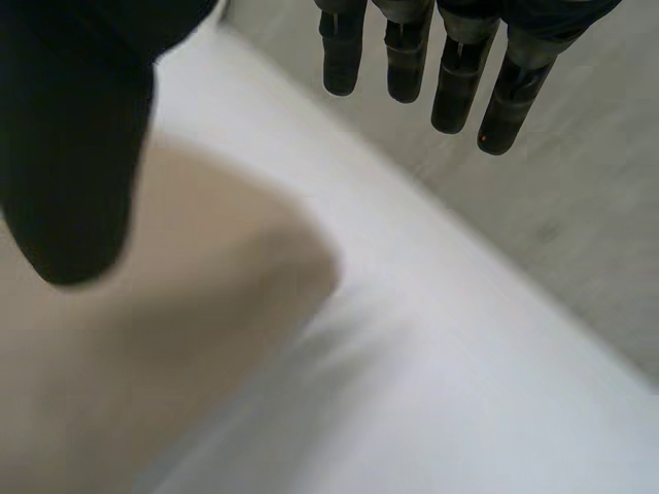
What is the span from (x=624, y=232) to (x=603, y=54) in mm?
226

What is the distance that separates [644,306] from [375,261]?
1.255ft

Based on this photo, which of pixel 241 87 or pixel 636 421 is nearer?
pixel 636 421

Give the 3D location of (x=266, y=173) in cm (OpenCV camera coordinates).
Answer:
(-6.4, -7.6, 43.9)

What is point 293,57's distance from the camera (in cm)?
78.8

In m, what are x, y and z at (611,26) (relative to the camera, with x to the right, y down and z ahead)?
(0.351, -0.267, 0.494)

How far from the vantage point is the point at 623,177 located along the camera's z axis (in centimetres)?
50.9

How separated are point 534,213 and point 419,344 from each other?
1.141 ft

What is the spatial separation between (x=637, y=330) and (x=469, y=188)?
29.1 cm

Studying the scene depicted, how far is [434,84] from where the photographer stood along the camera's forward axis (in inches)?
24.89

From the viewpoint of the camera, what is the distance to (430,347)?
341 millimetres

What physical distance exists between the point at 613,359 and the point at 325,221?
1.411ft

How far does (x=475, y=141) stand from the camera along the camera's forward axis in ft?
2.00

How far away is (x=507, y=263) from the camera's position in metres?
0.60

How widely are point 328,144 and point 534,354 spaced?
0.39 meters

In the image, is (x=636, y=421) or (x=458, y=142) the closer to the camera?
(x=636, y=421)

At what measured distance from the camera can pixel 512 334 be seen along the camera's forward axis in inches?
17.12

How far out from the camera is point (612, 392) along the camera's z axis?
459 millimetres

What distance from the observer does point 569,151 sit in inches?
21.21

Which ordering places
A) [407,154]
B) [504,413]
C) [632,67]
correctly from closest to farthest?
[504,413] → [632,67] → [407,154]

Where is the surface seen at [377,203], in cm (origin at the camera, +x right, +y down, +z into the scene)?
(6.6, -5.2, 52.1)

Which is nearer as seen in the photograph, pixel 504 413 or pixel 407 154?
pixel 504 413

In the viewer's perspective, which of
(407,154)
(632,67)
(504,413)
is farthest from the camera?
(407,154)
